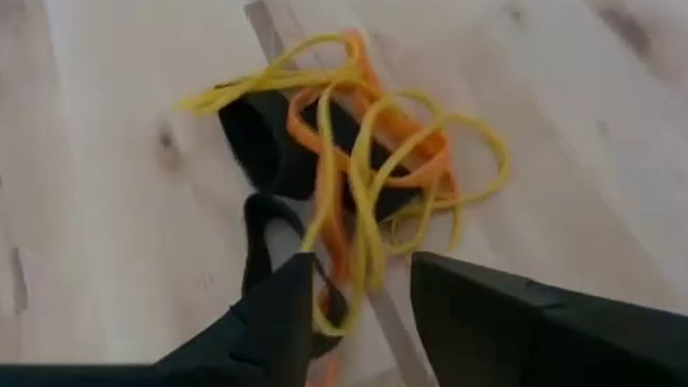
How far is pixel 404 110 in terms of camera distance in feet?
0.579

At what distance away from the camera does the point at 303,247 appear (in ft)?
0.473

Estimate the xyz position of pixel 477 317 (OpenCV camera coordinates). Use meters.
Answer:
(0.021, 0.020, 0.074)

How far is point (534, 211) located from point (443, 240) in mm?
33

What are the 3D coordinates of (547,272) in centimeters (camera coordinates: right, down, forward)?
(6.5, 2.6, 15.0)

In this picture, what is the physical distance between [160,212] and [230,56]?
0.074 m

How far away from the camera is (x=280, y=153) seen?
0.150 meters

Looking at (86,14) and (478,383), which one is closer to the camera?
(478,383)

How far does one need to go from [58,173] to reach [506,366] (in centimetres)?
18.3

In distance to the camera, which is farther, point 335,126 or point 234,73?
point 234,73

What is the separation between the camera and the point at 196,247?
0.532 feet

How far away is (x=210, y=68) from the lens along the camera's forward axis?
192 mm

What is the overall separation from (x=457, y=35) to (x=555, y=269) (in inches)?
3.91

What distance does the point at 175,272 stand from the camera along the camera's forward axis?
0.159 metres

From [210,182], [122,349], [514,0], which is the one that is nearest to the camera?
[122,349]

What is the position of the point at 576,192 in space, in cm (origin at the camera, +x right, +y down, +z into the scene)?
(7.9, 0.0, 16.0)

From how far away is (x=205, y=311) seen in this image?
153 millimetres

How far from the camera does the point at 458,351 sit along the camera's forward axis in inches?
3.20

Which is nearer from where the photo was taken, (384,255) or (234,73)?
(384,255)

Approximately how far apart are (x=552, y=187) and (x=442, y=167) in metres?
0.040

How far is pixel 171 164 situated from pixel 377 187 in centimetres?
8.6

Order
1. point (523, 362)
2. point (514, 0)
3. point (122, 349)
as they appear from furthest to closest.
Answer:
point (514, 0) → point (122, 349) → point (523, 362)

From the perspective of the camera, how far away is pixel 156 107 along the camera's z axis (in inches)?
7.33
